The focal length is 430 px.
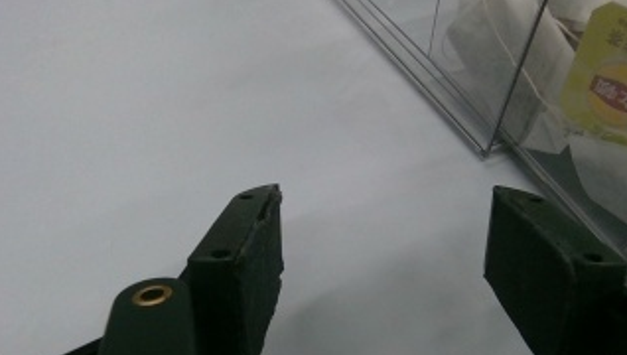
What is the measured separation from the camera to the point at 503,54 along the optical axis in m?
0.13

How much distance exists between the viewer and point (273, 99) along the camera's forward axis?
0.573 ft

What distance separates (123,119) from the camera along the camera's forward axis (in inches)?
6.75

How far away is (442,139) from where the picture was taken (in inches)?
6.16

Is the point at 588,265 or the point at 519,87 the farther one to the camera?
the point at 519,87

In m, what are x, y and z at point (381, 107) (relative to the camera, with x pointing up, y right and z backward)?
(0.028, 0.027, -0.169)

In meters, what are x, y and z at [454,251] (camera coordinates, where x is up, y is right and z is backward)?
(-0.023, 0.043, -0.127)

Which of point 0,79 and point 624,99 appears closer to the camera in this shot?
point 624,99

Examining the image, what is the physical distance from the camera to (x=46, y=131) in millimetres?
170

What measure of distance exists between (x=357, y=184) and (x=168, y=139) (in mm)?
73

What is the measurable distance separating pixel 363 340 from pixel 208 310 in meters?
0.06

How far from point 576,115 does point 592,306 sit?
2.76 inches

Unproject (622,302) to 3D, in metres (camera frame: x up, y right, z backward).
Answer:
(-0.018, 0.045, -0.059)

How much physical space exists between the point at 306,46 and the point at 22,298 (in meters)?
0.14

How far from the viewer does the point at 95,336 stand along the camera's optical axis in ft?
0.39

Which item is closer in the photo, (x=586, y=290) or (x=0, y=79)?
(x=586, y=290)

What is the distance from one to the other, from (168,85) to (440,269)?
0.13 meters

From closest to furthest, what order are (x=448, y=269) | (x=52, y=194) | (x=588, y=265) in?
1. (x=588, y=265)
2. (x=448, y=269)
3. (x=52, y=194)

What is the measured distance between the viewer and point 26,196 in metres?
0.15

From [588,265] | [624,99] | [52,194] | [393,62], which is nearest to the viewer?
[588,265]

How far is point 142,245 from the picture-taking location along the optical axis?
0.14 m

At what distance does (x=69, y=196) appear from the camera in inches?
5.86

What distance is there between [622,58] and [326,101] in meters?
0.10
